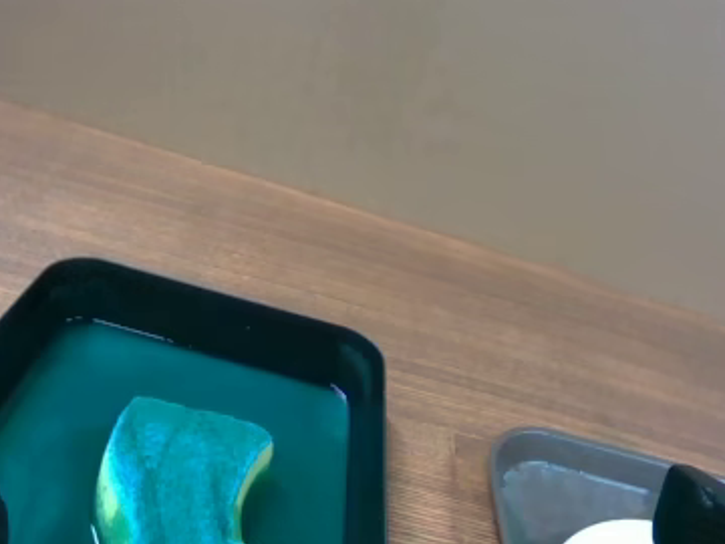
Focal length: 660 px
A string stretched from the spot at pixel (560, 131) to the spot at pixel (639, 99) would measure 6.7 centimeters.
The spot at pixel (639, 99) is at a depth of 56.1 centimeters.
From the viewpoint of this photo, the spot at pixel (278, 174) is 60.8 centimeters away.
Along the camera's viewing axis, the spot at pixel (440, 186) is 60.7 centimeters out.
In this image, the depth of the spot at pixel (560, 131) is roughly 57.7 centimeters.
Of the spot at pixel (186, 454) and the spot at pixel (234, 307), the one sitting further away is the spot at pixel (234, 307).
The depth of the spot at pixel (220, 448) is 27.6 centimeters.
